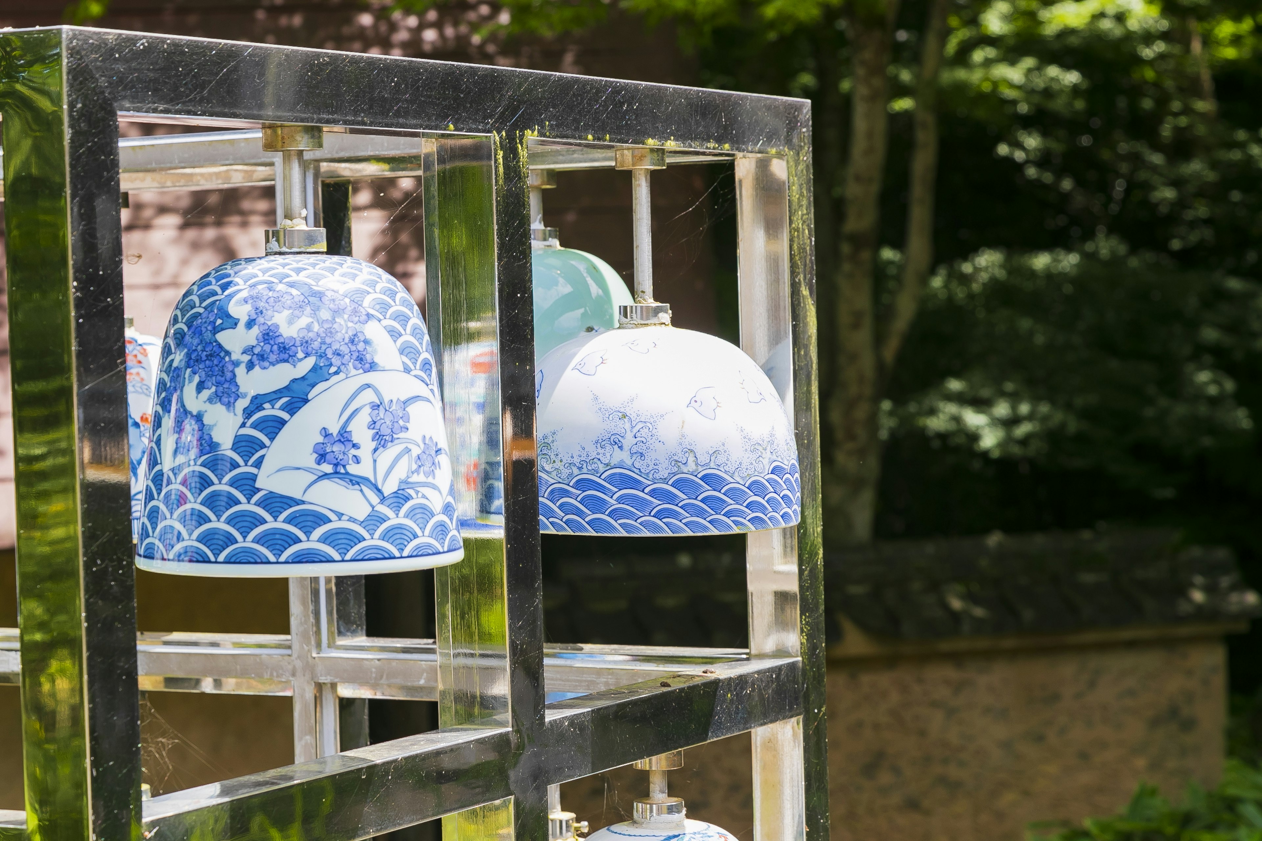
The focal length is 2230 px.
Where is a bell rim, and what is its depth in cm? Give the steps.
Location: (297, 569)
Edges: (138, 566), (463, 556)
Size in pixels = sqrt((463 - 138)^2 + (566 - 556)^2) = 325 px
Real size: about 22.7 cm
Depth = focal length * real size / size in pixels = 2230 * 22.7 / 325 = 155.8 cm
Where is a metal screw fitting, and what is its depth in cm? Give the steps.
Location: (293, 188)
Edges: (291, 124), (295, 252)
Size in pixels = sqrt((295 - 291)^2 + (252 - 124)^2) = 128 px
Real size: about 9.4 cm
Depth = focal length * real size / size in pixels = 2230 * 9.4 / 128 = 163.8 cm
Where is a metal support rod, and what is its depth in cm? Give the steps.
Location: (642, 233)
Edges: (639, 168), (644, 303)
Size in pixels = sqrt((644 - 639)^2 + (303 - 168)^2) = 135 px
Real size: about 11.3 cm
Depth = focal length * real size / size in pixels = 2230 * 11.3 / 135 = 186.7 cm
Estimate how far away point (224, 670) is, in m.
2.221
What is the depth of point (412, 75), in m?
1.586
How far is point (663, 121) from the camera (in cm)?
177.9
